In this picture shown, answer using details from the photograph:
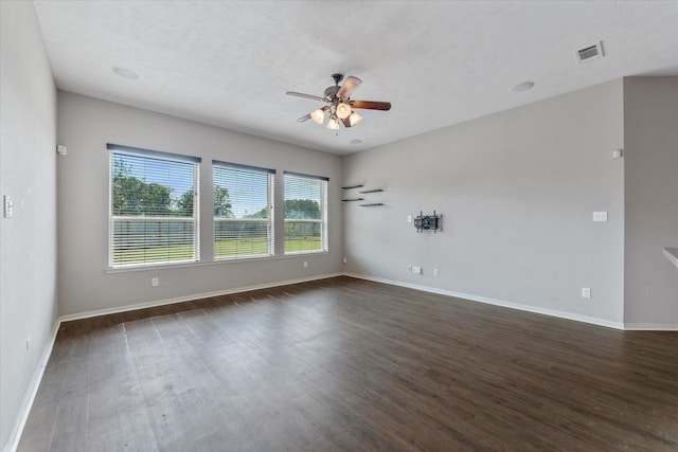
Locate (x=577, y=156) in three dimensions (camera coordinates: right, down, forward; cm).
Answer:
(309, -90, 371)

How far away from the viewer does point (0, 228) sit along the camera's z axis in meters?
1.50

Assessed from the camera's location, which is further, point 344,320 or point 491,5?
point 344,320

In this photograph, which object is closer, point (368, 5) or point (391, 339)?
point (368, 5)

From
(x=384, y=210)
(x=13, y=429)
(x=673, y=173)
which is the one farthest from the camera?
(x=384, y=210)

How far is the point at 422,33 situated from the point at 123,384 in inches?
152

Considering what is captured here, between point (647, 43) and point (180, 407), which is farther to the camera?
point (647, 43)

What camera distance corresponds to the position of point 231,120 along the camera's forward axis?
4.69m

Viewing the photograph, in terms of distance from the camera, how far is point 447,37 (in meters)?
2.62

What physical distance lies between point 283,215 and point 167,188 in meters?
2.13

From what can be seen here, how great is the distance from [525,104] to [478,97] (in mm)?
823

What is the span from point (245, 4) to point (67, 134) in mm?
3194

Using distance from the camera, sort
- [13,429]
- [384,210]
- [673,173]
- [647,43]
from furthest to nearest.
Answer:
1. [384,210]
2. [673,173]
3. [647,43]
4. [13,429]

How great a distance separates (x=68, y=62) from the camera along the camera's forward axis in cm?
304

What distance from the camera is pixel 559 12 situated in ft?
7.57

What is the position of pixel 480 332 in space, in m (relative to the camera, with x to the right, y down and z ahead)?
(1.63, 1.23, 3.29)

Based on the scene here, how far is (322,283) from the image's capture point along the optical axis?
603cm

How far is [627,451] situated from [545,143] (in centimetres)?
361

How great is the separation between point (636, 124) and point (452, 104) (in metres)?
2.07

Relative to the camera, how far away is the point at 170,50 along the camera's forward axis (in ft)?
9.21

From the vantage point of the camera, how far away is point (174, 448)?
1603 millimetres

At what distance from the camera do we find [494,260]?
448 cm

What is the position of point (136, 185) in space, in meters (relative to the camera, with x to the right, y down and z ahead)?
(-3.01, -0.60, 4.25)
